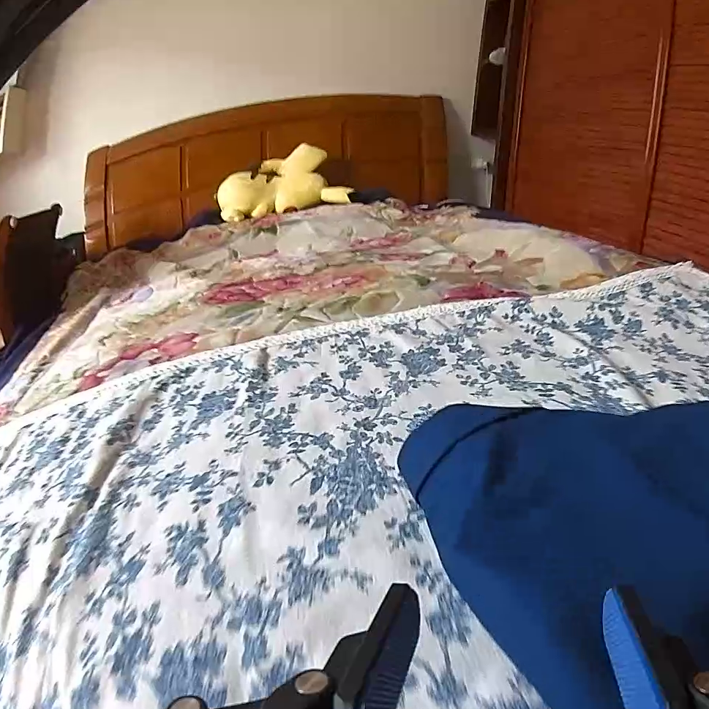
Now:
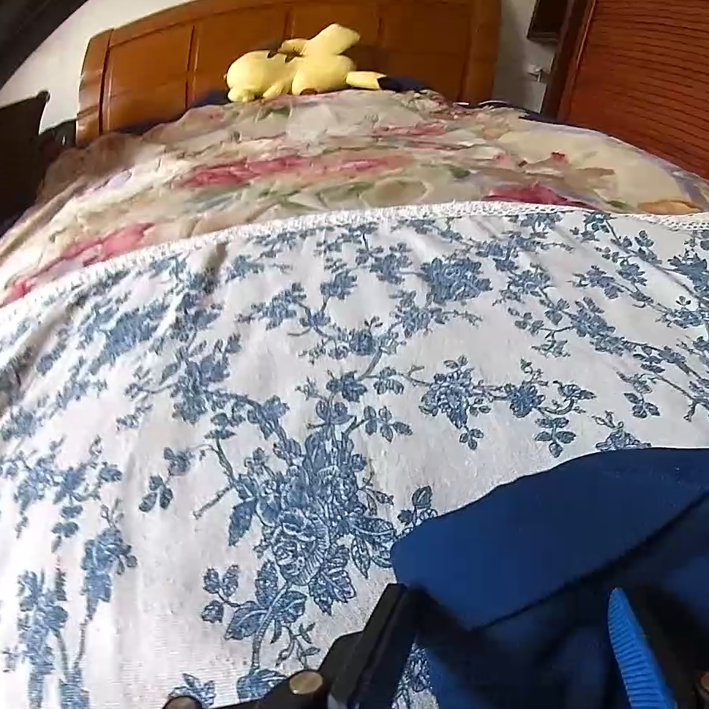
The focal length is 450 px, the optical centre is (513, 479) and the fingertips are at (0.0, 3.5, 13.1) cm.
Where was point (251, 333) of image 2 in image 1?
[301, 402]
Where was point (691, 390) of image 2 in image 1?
[571, 403]
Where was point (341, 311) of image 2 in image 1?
[355, 386]
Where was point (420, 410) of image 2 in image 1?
[407, 431]
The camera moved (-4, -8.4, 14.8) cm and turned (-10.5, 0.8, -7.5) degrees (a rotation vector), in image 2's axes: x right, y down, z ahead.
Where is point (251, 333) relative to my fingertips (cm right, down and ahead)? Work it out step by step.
Same point in image 1: (301, 402)
Lens distortion: too large to triangulate
Depth ≈ 21.2 cm
Right of the camera ≈ -14.7 cm
Down from the camera ≈ -8.2 cm
Offset = (right, down, depth) - fingertips = (-14.7, -8.2, 21.2) - (0.0, 3.5, 13.1) = (-14.7, -11.7, 8.1) cm
Would the fingertips close on that exact spot? no
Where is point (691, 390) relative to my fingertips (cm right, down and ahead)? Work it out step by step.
Same point in image 1: (571, 403)
Lens distortion: too large to triangulate
Depth ≈ 23.9 cm
Right of the camera ≈ 10.1 cm
Down from the camera ≈ -5.1 cm
Offset = (right, down, depth) - fingertips = (10.1, -5.1, 23.9) - (0.0, 3.5, 13.1) = (10.1, -8.6, 10.8) cm
Would the fingertips close on that exact spot? no
